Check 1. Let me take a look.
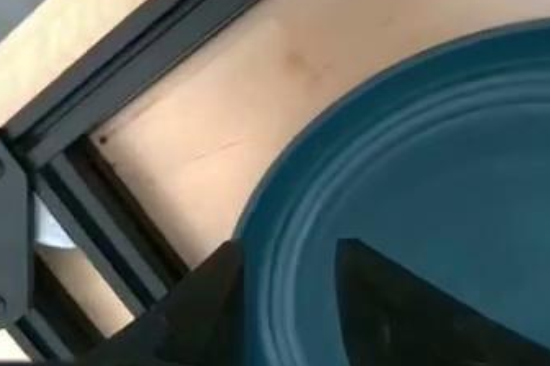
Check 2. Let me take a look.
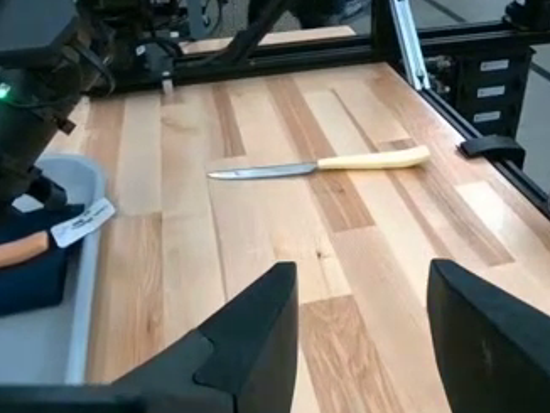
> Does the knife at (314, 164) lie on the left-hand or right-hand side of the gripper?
left
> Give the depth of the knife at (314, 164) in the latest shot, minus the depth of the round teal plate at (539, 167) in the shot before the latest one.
39.0 cm
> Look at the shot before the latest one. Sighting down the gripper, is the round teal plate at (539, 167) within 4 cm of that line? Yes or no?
no
